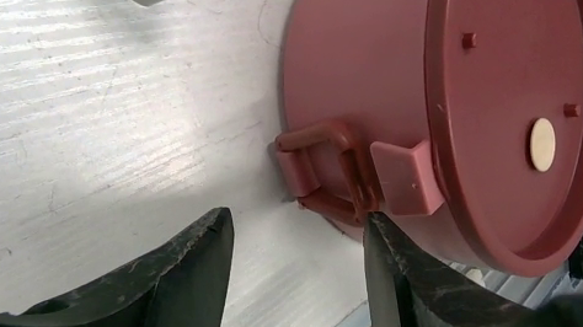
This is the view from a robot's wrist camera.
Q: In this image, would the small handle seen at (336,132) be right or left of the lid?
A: left
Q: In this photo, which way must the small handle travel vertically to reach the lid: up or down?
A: up
